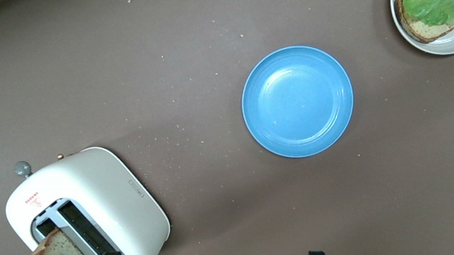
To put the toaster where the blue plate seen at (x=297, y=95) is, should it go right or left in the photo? right
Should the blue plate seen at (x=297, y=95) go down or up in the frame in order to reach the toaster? down
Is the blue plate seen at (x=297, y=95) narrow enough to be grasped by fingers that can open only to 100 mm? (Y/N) N.
